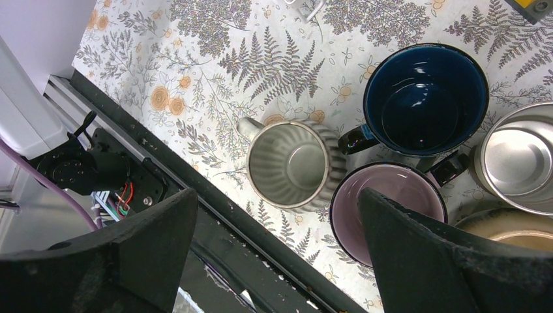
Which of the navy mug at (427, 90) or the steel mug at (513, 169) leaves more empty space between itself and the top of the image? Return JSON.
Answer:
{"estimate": "the steel mug"}
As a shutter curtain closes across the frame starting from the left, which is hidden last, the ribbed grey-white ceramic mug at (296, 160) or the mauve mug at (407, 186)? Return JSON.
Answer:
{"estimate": "the mauve mug"}
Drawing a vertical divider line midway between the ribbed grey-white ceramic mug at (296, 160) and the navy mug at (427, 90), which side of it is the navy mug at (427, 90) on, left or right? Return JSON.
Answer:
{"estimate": "right"}
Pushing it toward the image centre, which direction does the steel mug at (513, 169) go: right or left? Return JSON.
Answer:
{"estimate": "left"}
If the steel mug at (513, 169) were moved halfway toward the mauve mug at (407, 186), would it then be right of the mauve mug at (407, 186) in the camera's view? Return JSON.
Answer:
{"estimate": "yes"}
